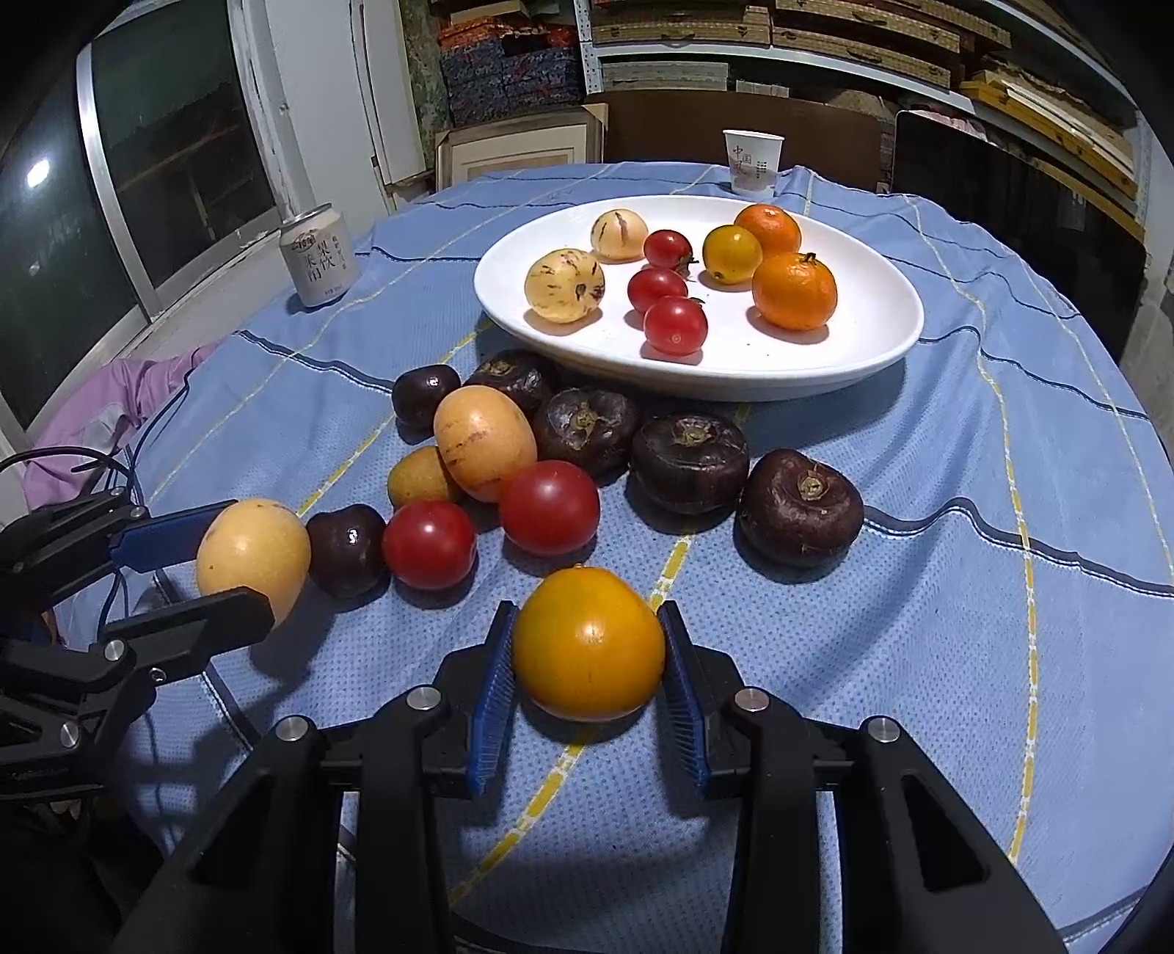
- Distance of the white oval plate at pixel (760, 346) from the lens (inches)?
- 8.1 in
- Measure the straight-line distance from the tomato at pixel (548, 508) to the can at pixel (315, 240). Give it in inches.
- 14.0 in
- The tomato at pixel (548, 508) — how wide is it in reality (inches)?
- 1.2 in
- Taking depth into account, what's the distance between the white oval plate at pixel (760, 346) and the dark chestnut at pixel (800, 511) (inches)?
- 4.5 in
- what depth is the tomato at pixel (548, 508) at
Give it in inches.
- 5.3 in
- Along the viewing direction, how far away is the can at pixel (315, 240) (inches)?
- 11.4 in
